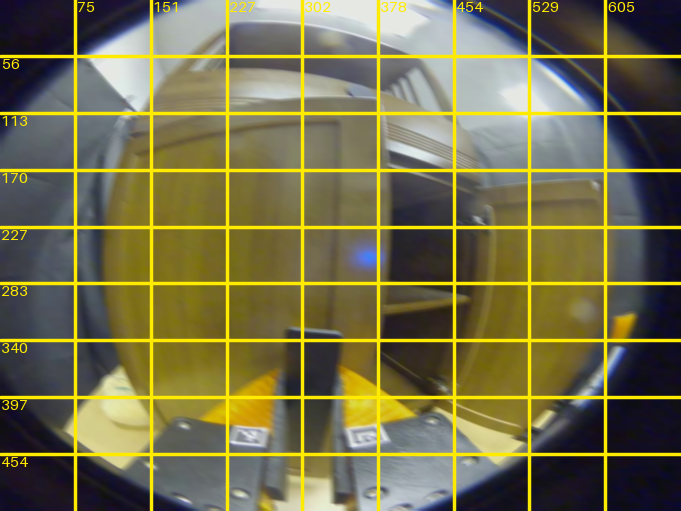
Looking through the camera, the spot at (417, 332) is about 53.7 cm away.
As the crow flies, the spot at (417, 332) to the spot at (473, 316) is 18.9 cm.
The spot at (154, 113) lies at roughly 15.8 cm from the camera.
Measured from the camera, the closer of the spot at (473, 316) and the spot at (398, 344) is the spot at (473, 316).
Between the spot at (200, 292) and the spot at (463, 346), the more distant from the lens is the spot at (463, 346).
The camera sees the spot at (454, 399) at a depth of 37.2 cm.
